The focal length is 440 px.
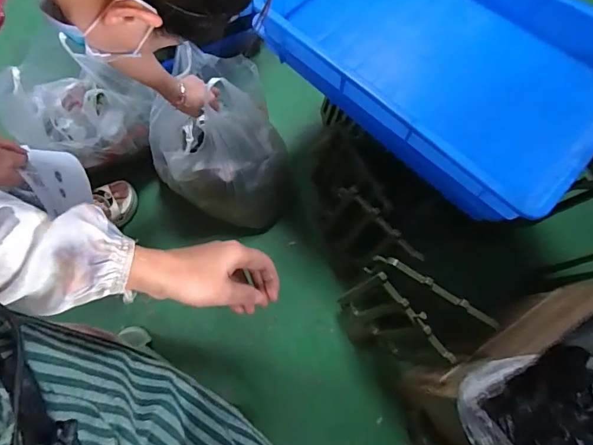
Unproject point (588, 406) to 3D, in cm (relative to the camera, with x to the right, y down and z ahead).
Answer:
(51.9, 32.7, 85.2)

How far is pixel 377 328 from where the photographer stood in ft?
3.258

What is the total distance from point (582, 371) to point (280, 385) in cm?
61.3

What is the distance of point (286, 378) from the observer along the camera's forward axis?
1083mm

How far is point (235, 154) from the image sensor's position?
919mm

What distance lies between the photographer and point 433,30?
0.829 metres

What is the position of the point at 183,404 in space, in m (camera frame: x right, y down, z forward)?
(-0.113, 0.179, 0.438)

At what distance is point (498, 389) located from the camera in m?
0.693

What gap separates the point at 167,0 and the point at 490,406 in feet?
2.631

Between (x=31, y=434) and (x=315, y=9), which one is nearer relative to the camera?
(x=31, y=434)

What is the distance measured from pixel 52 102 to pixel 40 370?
661 millimetres

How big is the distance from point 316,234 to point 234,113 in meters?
0.381

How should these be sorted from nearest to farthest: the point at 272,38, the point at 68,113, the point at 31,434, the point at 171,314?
the point at 31,434 → the point at 272,38 → the point at 68,113 → the point at 171,314

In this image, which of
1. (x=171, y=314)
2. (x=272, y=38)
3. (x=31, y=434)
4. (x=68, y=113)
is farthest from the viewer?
(x=171, y=314)

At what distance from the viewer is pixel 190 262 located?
40.7cm

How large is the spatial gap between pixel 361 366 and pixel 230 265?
0.742 metres

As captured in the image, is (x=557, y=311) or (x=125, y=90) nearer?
(x=557, y=311)

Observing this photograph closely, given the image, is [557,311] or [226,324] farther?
[226,324]

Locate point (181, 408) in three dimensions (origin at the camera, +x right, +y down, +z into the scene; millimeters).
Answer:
(-114, 181, 433)

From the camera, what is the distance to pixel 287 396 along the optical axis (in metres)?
1.072

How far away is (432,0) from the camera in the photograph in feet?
2.741

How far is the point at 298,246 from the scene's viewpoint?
110.1cm

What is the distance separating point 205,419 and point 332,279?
0.689 metres
